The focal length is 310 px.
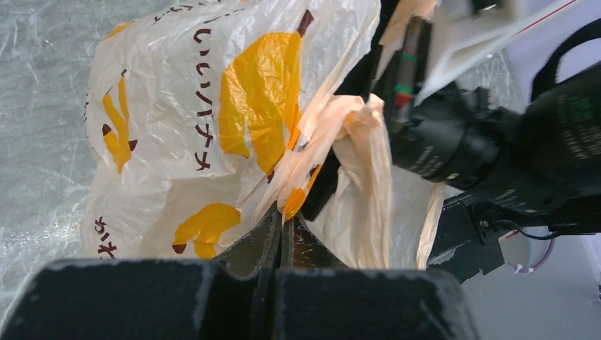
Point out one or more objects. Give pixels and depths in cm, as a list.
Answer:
- bag [177,127]: 14.4 cm

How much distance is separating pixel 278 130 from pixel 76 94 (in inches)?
10.29

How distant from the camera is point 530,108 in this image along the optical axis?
0.160 meters

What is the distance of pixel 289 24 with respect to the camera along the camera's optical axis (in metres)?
0.133

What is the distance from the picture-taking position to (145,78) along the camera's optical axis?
14.5 cm

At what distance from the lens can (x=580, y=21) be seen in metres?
0.628

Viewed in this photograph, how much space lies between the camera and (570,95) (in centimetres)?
13.5

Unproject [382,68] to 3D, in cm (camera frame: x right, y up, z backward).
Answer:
(5.2, 6.5, -19.2)

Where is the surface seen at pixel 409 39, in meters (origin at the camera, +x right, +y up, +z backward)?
(0.053, 0.063, -0.145)

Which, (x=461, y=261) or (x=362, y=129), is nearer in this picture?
(x=362, y=129)

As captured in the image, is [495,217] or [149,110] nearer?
[149,110]

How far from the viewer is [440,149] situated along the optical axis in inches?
6.55

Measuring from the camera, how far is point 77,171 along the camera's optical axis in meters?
0.271

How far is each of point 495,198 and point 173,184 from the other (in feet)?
0.601

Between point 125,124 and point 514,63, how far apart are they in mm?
884

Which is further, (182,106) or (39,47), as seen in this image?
(39,47)

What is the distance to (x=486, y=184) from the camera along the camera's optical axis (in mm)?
175

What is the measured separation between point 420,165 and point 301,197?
0.291 ft
